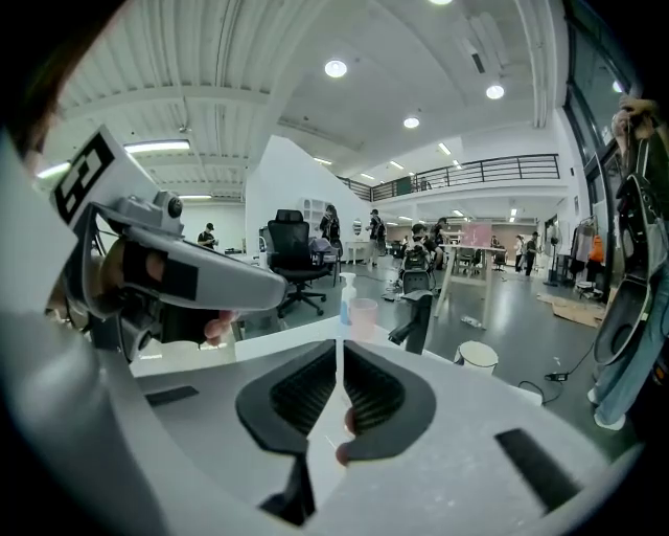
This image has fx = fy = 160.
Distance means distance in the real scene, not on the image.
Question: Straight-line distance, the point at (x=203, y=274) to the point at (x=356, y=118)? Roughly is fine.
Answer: 736 centimeters

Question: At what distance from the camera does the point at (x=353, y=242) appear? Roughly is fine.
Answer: 494 centimeters

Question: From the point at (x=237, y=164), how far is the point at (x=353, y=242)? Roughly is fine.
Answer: 375 centimeters

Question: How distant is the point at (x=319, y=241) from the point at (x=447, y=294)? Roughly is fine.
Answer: 213 centimeters

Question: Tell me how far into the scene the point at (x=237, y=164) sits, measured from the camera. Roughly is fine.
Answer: 271 centimeters

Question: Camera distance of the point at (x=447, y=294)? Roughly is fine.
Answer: 207 centimeters

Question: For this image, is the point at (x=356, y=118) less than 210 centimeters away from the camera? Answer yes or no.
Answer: no

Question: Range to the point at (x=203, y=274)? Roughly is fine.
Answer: 7 centimeters

